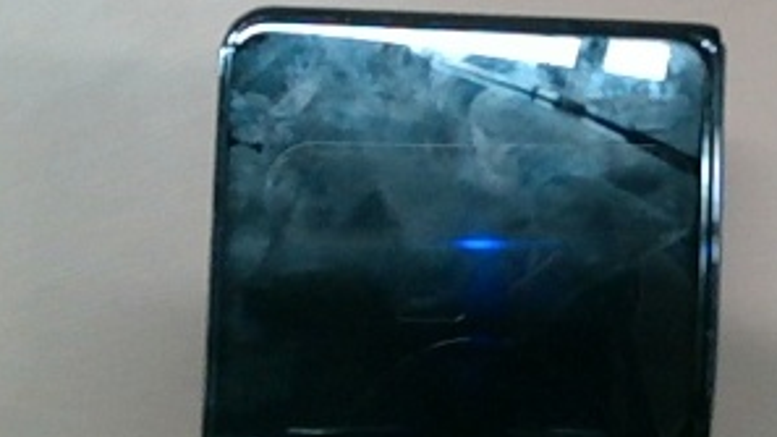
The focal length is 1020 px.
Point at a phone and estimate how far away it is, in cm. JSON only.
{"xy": [464, 315], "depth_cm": 14.6}
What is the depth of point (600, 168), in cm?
14.8
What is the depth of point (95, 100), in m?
0.206
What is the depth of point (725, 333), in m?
0.220
